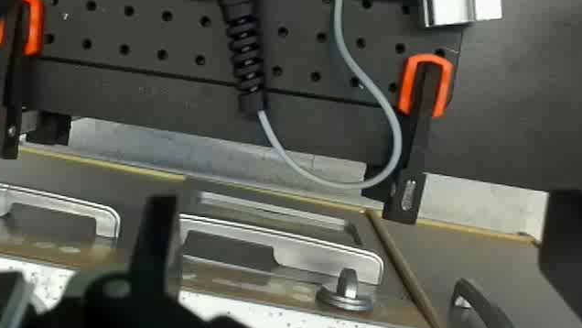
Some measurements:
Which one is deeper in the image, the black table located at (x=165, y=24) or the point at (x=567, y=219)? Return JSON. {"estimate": "black table located at (x=165, y=24)"}
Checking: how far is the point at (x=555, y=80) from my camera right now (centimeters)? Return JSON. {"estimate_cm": 44.7}
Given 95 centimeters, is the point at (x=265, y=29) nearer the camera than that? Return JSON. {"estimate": true}
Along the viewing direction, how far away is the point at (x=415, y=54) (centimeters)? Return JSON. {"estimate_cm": 43.9}
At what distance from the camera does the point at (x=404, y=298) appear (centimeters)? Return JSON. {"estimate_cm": 70.4}
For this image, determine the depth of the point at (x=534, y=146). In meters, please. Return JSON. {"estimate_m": 0.455}
